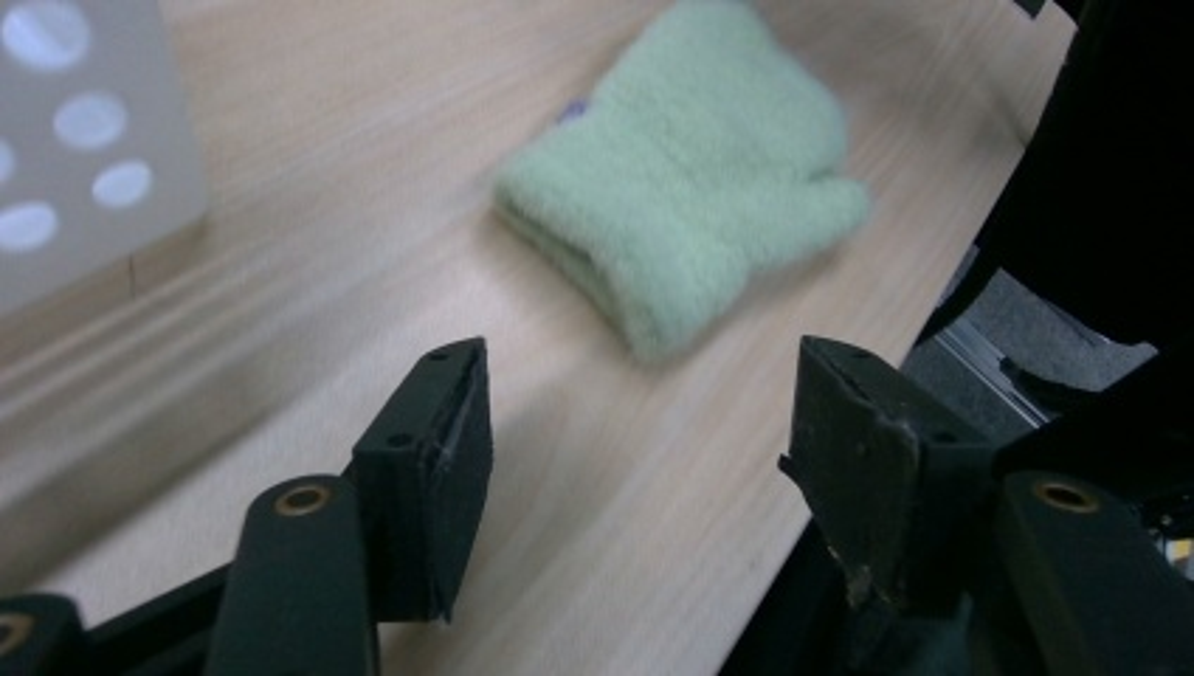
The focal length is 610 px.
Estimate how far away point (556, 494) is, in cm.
12.7
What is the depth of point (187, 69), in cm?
13.9
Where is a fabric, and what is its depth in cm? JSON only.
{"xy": [677, 190], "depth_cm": 15.2}
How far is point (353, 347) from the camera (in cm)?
12.6
